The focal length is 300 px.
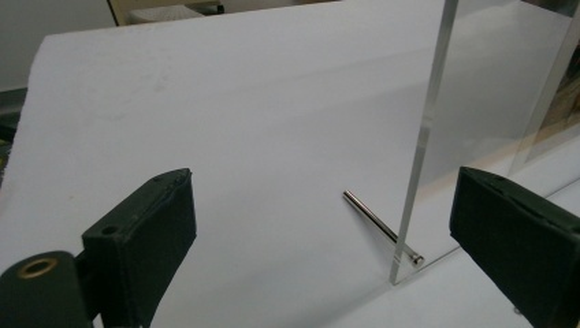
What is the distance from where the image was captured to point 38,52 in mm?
359

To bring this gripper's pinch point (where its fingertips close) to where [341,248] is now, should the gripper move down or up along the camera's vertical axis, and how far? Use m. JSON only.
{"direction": "down", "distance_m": 0.046}

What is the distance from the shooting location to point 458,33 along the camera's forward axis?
9.8 cm

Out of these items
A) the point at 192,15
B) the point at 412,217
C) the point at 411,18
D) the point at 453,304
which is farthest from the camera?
the point at 192,15

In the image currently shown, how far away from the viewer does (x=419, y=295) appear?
0.169 m

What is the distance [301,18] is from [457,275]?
1.371 ft

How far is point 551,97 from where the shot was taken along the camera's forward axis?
0.154 meters

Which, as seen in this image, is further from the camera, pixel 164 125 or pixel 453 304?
pixel 164 125

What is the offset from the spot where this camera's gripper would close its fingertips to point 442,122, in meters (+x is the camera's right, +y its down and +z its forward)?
(0.051, -0.024, 0.004)

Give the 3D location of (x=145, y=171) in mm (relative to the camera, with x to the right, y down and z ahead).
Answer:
(-112, 6, 229)

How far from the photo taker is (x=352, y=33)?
1.407 feet

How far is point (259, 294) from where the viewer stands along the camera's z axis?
0.167m

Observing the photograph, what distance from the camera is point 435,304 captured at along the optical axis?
6.53 inches

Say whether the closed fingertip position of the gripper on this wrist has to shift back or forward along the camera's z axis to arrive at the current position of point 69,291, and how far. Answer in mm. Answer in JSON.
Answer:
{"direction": "back", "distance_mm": 61}

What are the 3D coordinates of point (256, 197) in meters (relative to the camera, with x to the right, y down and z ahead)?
(-0.024, 0.024, 0.215)

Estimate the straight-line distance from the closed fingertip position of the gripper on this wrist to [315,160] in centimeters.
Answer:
13.0

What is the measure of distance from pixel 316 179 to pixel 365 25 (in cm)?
33.2

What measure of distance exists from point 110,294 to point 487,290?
194mm

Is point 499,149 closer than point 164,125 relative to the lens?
Yes

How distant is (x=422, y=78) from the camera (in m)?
0.344

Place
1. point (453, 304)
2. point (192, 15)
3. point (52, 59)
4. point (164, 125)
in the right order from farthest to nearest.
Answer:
1. point (192, 15)
2. point (52, 59)
3. point (164, 125)
4. point (453, 304)

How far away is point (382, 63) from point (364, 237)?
253 millimetres

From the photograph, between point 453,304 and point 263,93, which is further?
point 263,93

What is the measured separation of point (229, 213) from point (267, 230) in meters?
0.030

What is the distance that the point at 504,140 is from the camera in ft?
0.495

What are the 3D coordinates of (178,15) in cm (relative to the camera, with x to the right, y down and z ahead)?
(-63.4, -84.4, 167.5)

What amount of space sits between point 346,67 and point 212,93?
0.531 feet
